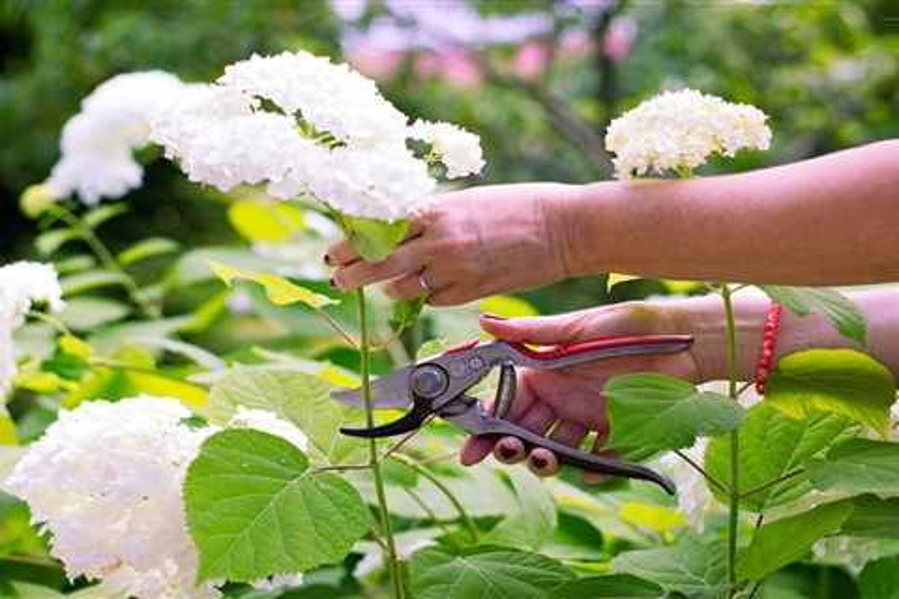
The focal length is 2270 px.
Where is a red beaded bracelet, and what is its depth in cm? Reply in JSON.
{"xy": [766, 347], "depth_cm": 138.2}
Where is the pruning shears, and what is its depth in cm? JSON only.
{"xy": [474, 418], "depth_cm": 131.8}
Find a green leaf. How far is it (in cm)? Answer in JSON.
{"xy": [266, 510], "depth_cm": 122.1}
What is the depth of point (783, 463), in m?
1.313
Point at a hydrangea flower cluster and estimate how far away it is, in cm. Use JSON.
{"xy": [309, 135], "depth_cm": 120.5}
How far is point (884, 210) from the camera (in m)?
1.198
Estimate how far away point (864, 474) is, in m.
1.221
